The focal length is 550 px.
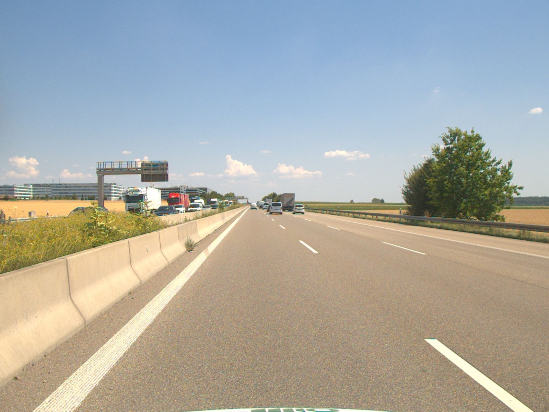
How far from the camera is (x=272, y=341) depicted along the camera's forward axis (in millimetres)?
6367

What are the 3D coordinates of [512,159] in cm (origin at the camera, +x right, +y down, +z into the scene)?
(1901, -357, 4456)

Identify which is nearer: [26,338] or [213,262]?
[26,338]

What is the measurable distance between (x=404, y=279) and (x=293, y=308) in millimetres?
4172

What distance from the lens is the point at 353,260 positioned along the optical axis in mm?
15649

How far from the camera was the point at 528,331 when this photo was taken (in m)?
7.03

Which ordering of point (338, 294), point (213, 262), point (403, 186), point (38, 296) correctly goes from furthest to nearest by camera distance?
point (403, 186), point (213, 262), point (338, 294), point (38, 296)

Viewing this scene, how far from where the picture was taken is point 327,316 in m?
7.72

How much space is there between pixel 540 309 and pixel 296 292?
3.87m

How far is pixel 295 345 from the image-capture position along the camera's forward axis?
5989 millimetres

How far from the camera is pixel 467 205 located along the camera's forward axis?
148ft

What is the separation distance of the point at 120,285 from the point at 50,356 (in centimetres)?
349

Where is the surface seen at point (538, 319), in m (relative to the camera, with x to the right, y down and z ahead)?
(3.67, 1.50, 7.78)

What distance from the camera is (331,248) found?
64.8ft

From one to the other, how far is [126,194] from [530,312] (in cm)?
6985

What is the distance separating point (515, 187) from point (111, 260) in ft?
145

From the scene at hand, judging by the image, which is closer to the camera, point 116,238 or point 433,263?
point 116,238

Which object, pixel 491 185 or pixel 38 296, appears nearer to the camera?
pixel 38 296

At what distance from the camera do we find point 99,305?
24.7 ft

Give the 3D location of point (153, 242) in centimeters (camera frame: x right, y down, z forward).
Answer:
(-280, 80, 1283)

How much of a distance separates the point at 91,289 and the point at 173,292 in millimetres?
2186

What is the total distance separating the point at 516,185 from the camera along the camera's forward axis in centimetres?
4588

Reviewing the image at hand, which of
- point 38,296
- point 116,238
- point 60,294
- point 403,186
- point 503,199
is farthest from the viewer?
point 403,186
